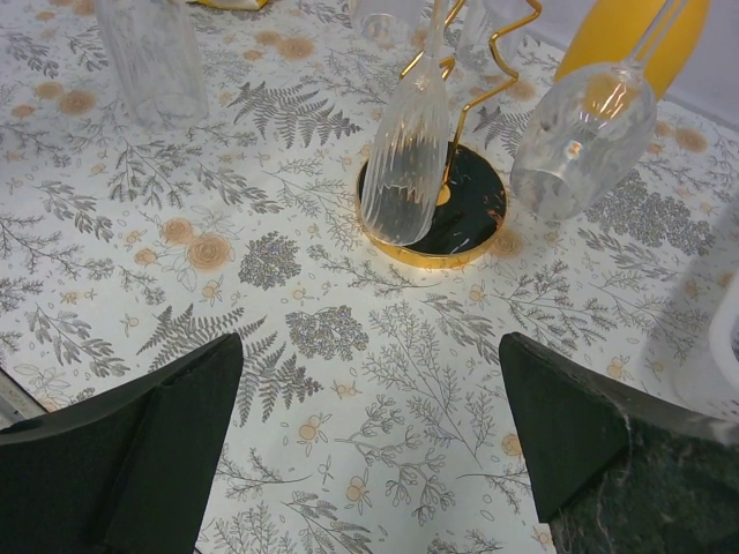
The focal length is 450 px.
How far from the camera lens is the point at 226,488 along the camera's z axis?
1.099 ft

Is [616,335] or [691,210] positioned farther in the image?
[691,210]

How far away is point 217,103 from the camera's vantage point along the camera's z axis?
52.1cm

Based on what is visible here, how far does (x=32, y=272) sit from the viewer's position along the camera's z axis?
15.93 inches

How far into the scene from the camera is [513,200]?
1.583 ft

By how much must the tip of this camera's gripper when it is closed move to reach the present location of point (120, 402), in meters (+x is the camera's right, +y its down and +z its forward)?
(-0.049, 0.005, -0.062)

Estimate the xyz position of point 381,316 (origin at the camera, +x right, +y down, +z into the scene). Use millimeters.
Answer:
(7, 31, 409)

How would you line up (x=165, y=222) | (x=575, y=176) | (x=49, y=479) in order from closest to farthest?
(x=49, y=479) → (x=575, y=176) → (x=165, y=222)

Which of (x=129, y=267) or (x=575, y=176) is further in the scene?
(x=129, y=267)

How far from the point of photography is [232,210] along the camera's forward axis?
0.45m

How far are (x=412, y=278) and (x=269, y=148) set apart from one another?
0.22m

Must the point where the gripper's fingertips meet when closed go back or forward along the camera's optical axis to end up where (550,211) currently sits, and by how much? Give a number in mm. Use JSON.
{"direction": "forward", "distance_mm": 155}

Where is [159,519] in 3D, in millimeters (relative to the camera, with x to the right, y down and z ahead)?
(-44, 49, 92)

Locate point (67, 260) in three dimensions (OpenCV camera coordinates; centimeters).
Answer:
(-28.3, -2.0, 41.3)

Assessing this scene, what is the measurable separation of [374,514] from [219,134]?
41.2 cm

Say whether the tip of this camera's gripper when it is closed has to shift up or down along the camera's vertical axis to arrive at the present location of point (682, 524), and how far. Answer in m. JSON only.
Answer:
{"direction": "down", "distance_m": 0.016}

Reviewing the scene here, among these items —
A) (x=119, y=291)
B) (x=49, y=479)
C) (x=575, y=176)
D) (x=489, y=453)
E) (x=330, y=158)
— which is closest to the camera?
(x=49, y=479)

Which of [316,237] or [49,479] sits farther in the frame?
[316,237]

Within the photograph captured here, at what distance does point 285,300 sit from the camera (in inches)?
16.16

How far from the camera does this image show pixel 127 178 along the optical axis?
462mm

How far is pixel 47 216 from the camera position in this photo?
17.08 inches

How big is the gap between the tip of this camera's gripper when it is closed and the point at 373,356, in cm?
24.7

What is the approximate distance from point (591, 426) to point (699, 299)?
452 mm

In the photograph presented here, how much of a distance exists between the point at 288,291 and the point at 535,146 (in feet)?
0.80

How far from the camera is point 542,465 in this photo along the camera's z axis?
0.371 feet

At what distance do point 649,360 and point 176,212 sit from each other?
47.0 cm

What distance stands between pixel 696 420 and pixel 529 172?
0.24m
